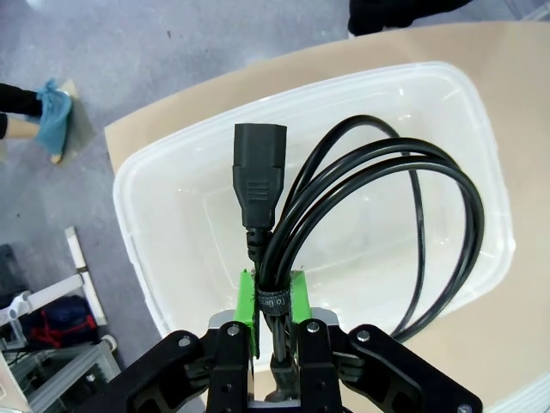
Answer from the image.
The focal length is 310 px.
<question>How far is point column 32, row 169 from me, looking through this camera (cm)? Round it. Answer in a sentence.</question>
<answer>Looking through the camera, point column 32, row 169 is about 131 cm away.</answer>
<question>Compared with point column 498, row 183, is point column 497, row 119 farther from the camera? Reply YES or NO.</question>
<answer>YES</answer>
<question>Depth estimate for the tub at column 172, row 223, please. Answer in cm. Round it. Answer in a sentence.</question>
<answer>Looking through the camera, the tub at column 172, row 223 is about 33 cm away.</answer>
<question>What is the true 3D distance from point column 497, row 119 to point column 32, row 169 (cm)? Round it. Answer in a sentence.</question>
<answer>As the crow flies, point column 497, row 119 to point column 32, row 169 is 188 cm.</answer>
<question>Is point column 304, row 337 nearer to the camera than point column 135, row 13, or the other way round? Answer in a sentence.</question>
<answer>Of the two, point column 135, row 13 and point column 304, row 337, the one nearest the camera is point column 304, row 337.</answer>
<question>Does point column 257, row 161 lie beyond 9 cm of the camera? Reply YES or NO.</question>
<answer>YES</answer>
